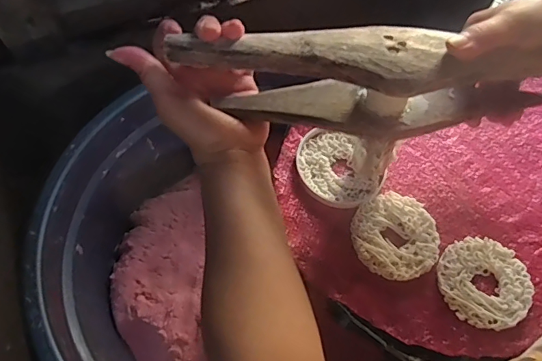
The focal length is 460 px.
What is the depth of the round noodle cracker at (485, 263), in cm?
40.1
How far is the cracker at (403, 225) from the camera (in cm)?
41.9
